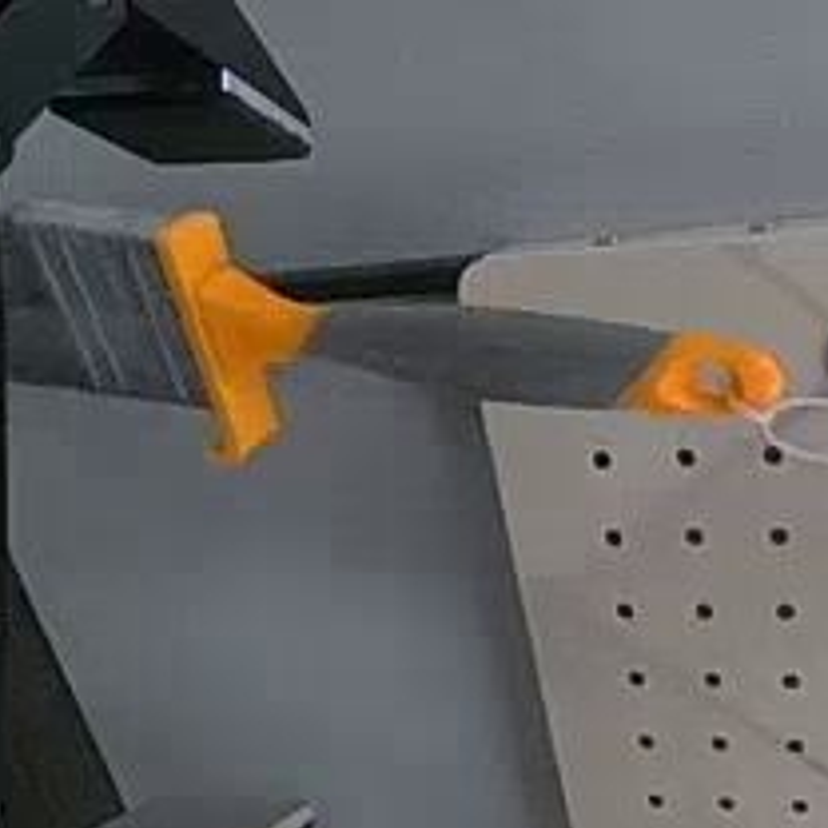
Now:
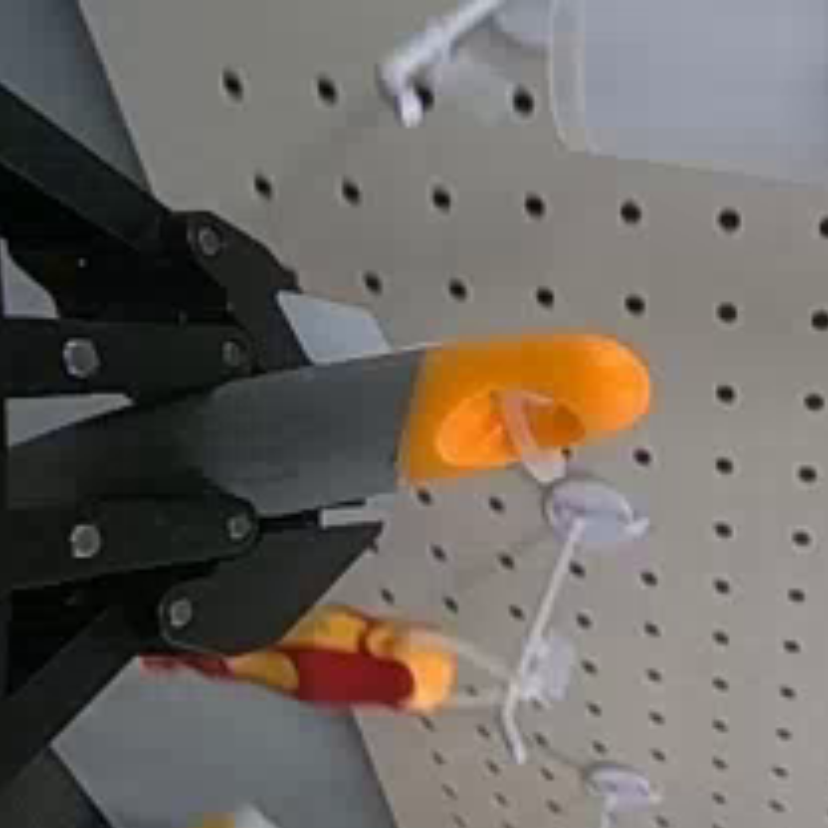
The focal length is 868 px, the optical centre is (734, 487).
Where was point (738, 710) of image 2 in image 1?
out of view
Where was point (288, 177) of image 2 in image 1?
[641, 523]
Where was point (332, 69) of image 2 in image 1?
[692, 440]
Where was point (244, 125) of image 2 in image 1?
[606, 489]
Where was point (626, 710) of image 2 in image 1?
out of view
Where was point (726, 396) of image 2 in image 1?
out of view
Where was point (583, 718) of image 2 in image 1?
out of view
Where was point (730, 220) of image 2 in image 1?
out of view
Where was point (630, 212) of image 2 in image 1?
out of view
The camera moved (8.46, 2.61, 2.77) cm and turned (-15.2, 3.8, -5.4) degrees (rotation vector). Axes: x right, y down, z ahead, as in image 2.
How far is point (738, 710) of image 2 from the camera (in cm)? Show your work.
In image 1: out of view, so can't triangulate
Estimated depth ≈ 38.1 cm
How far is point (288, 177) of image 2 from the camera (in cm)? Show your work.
In image 1: (641, 523)
Lens distortion: small
Corrected for the turn = (641, 523) rotated by (15.2, -3.8, 5.4) degrees = (587, 277)
Disparity in x = 587 - 288 = 299 px
Pixels from centre = 587 - 734 = -147 px
Depth = (focal length · move right - pixels from centre · move ahead) / disparity = (868 · 8.46 - (-147) · 2.77) / 299 = (7343.28 - (-407.19)) / 299 = 7750.47 / 299 = 25.9 cm
